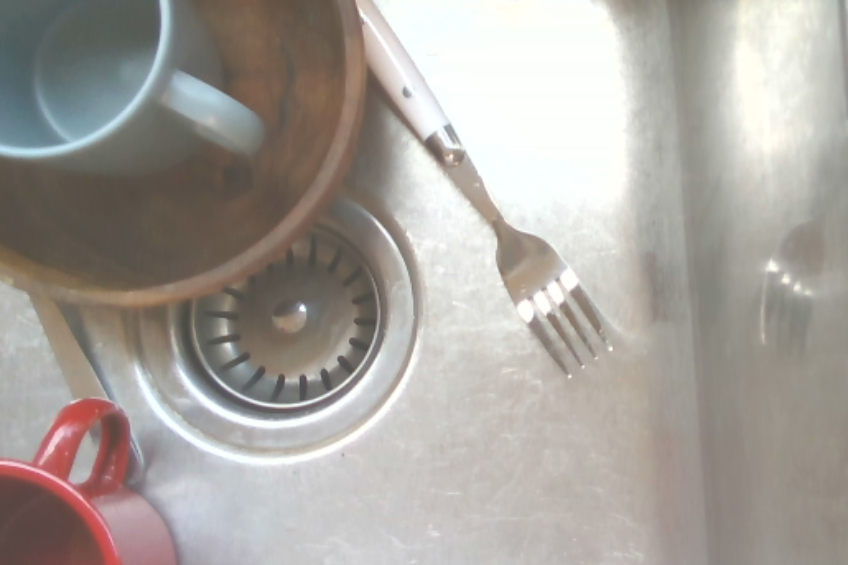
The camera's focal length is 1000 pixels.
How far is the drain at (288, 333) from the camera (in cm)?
40.7
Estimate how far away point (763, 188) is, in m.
0.30
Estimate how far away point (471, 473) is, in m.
0.40
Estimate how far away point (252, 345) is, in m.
0.42
